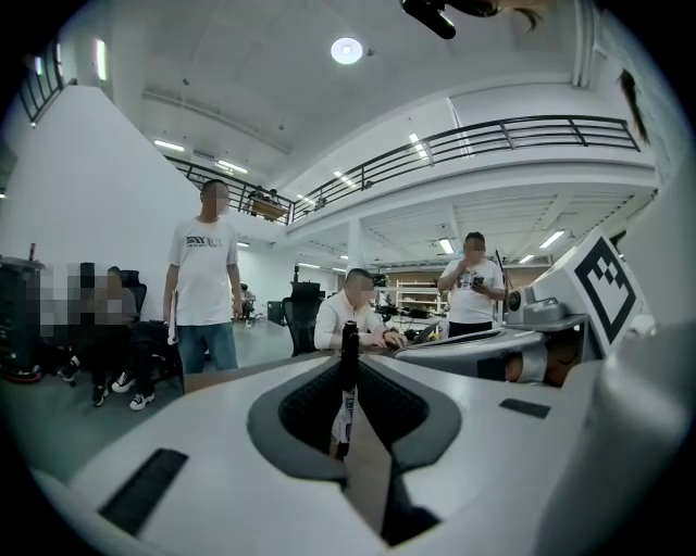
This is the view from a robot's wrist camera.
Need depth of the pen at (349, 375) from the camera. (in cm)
10.5 cm
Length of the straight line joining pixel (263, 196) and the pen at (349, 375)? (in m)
4.860 m
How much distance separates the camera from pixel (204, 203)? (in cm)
80.3 cm
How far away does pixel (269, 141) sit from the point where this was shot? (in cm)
408.9 cm
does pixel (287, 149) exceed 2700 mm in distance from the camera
Yes
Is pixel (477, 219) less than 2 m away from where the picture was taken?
No
